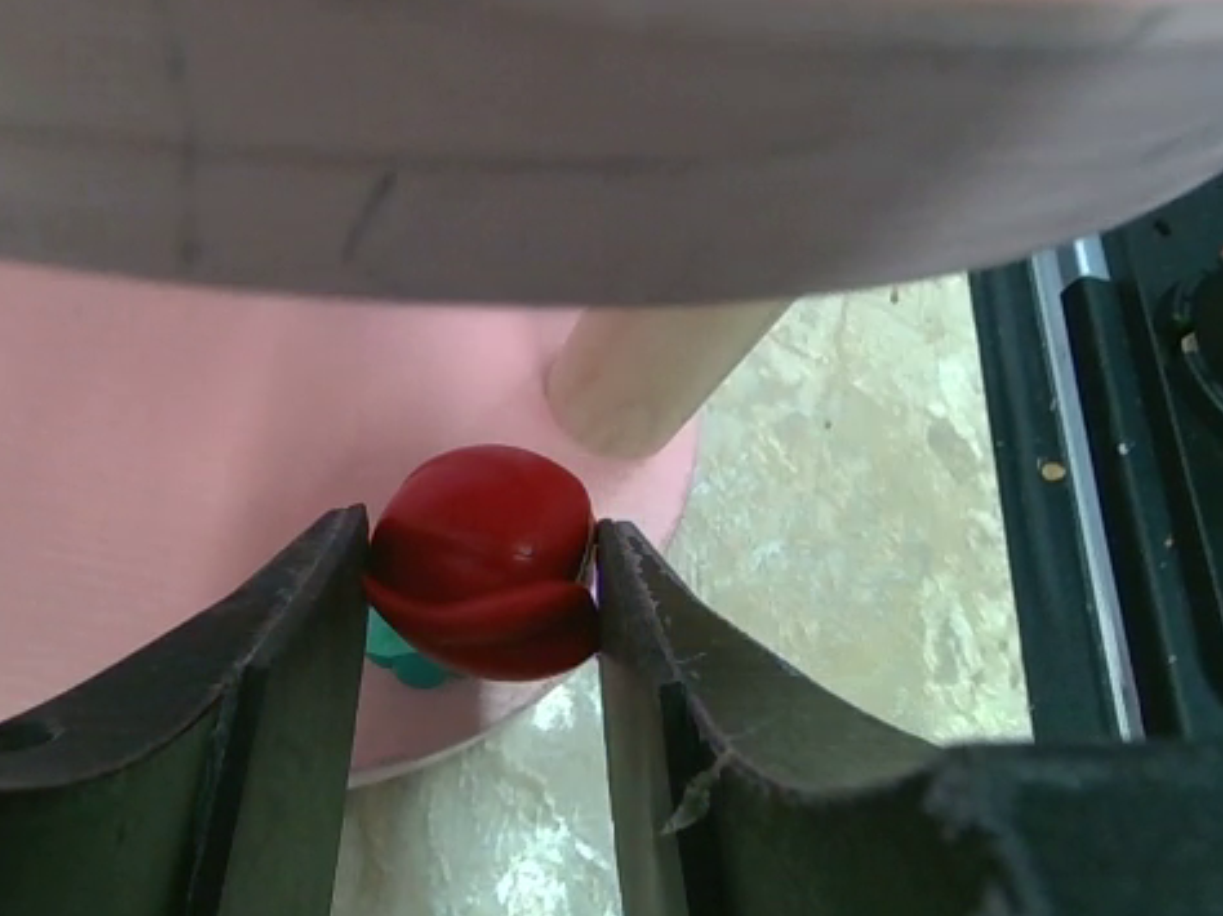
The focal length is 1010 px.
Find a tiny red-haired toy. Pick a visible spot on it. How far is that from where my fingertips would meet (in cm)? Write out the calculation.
Where the fingertips would meet: pixel (482, 538), depth ≈ 14.8 cm
Tiny red-haired toy: pixel (478, 571), depth ≈ 13.6 cm
Forward = object depth − fingertip depth = 13.6 − 14.8 = -1.2 cm
Right of the fingertips ≈ 0.0 cm
Down from the fingertips ≈ 0.3 cm
Straight-line distance = √(forward² + right² + down²) = √((-1.2)² + 0.0² + 0.3²) = 1.2 cm
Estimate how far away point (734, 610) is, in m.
0.231
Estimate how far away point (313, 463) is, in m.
0.191
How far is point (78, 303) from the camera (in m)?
0.194
